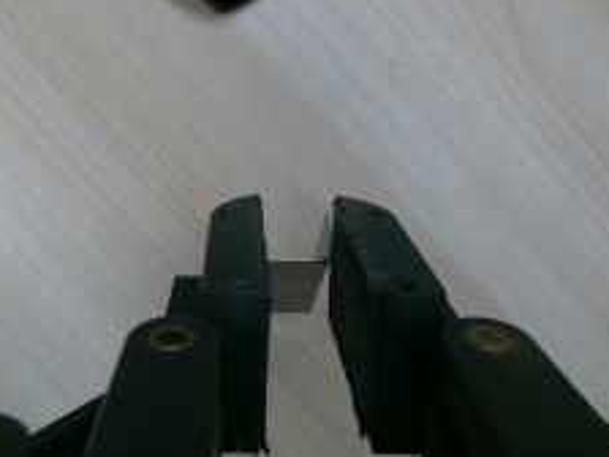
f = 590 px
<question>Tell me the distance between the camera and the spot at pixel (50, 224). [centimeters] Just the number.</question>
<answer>14</answer>
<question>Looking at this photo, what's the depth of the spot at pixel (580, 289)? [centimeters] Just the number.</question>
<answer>17</answer>
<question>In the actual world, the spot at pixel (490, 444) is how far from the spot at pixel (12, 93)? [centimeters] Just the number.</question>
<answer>13</answer>
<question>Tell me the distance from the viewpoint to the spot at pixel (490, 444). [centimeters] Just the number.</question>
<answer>6</answer>
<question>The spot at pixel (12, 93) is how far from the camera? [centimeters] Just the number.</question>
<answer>14</answer>
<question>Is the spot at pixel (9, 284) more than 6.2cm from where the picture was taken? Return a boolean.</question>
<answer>true</answer>
